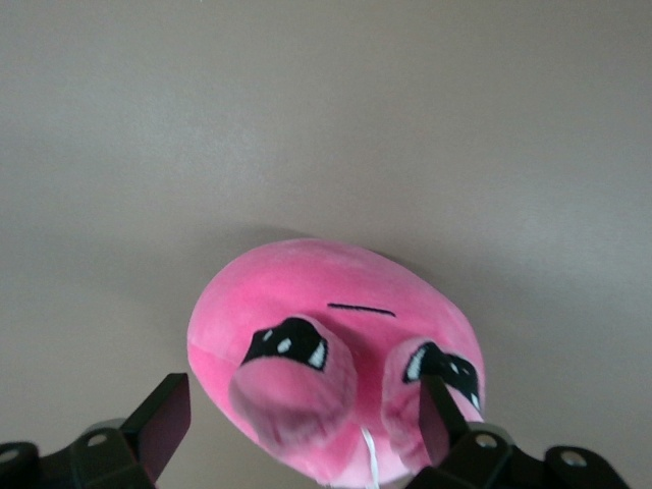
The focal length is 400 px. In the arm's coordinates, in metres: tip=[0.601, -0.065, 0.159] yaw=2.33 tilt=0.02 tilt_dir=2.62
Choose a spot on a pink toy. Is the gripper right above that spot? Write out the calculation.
Pink toy: pixel (316, 335)
Going straight down, the gripper lands at: (304, 398)
Error right in the image ≈ 0.006 m
Error up in the image ≈ 0.025 m
Image right, in the arm's axes = (cos(yaw), sin(yaw)) = (cos(2.33), sin(2.33)) = (-0.688, 0.725)
Image up, in the arm's axes = (-sin(yaw), cos(yaw)) = (-0.725, -0.688)
Move = error right × image right + error up × image up = 0.006 × (-0.688, 0.725) + 0.025 × (-0.725, -0.688) = (-0.022, -0.013) m
Target = tip + move = (0.601, -0.065) + (-0.022, -0.013) = (0.579, -0.078) m
Distance to move = √((-0.022)² + (-0.013)²) = 0.026 m
Lined up (within 0.02 m)? 0.026 ≥ 0.02, so no
